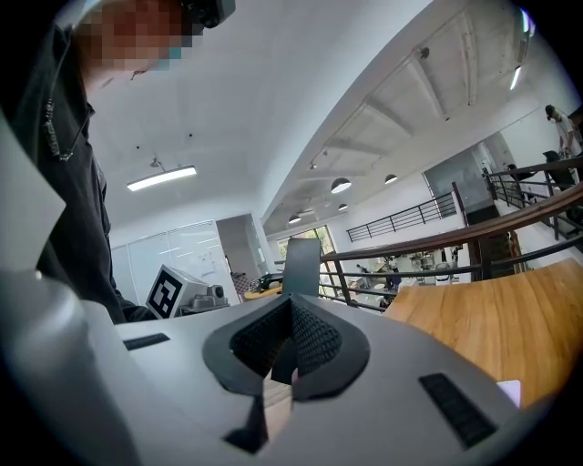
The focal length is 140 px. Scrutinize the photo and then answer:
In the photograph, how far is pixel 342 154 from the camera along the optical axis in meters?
4.179

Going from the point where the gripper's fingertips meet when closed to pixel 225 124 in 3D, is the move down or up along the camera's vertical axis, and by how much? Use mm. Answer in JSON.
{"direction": "up", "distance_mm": 2033}

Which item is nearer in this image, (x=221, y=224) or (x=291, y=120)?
(x=291, y=120)

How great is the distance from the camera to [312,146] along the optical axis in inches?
53.89

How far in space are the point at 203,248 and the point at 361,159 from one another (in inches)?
234.67

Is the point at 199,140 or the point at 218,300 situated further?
the point at 199,140

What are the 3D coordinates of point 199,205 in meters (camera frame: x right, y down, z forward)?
(-2.176, -0.580, 2.885)

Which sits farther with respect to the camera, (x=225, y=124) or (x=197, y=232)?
(x=197, y=232)

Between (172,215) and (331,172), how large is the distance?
525.1 centimetres

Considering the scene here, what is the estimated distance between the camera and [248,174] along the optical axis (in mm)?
3451

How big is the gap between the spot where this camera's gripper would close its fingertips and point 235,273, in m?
5.012

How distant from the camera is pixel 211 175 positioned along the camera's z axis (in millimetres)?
2976

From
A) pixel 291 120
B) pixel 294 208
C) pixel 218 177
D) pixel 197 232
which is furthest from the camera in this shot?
pixel 294 208

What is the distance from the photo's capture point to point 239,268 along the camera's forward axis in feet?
15.064

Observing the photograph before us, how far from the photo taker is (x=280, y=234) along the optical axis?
21.644ft

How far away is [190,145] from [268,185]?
5.943 feet

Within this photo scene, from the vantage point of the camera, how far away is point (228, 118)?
1979 millimetres

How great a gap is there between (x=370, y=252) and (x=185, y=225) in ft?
11.342

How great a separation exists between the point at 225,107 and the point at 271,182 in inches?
62.18

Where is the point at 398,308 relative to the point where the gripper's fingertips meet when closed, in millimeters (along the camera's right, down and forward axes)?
(537, 343, 424)

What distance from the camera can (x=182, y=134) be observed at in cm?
183.7

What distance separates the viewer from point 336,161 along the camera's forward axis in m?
4.524

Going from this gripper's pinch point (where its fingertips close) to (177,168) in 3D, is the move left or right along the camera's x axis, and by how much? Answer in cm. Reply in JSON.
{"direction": "left", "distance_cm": 178.2}

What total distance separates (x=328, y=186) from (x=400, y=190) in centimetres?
319.0

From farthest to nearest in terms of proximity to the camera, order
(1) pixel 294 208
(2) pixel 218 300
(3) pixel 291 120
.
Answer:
(1) pixel 294 208, (3) pixel 291 120, (2) pixel 218 300

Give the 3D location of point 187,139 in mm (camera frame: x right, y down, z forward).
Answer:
(-2009, -1728, 1983)

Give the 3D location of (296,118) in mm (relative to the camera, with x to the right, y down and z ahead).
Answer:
(51, -1303, 1362)
